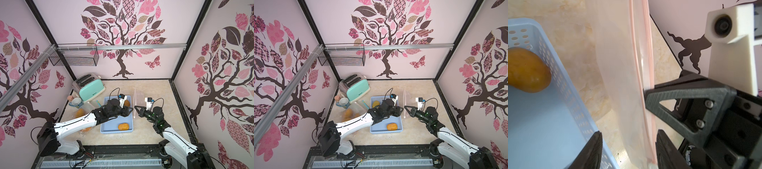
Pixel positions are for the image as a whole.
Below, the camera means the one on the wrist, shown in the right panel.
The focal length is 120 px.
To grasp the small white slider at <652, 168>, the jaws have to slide right.
